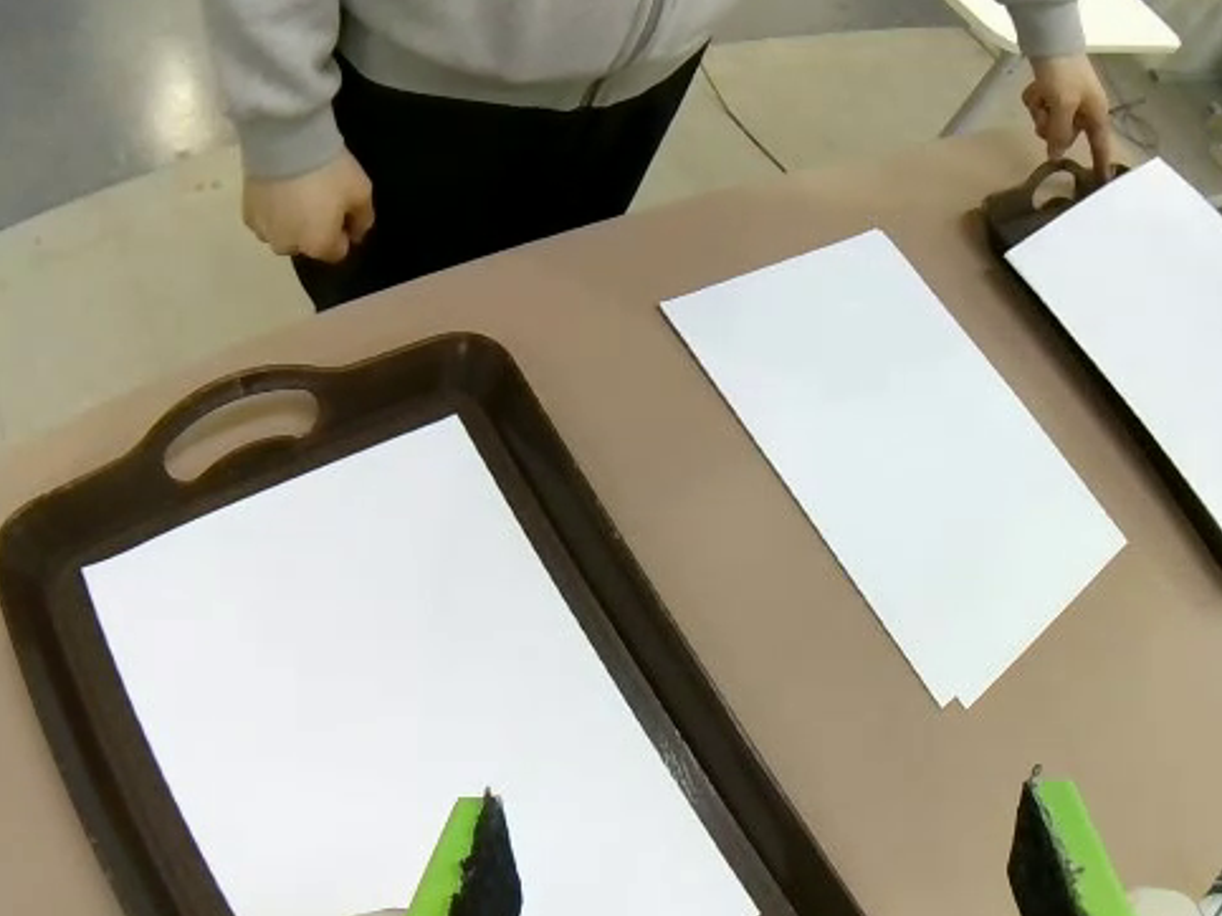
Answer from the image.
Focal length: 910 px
### longest dimension the white rectangular sheet at <970, 532>
Options: 30 centimeters | 11 centimeters | 18 centimeters
30 centimeters

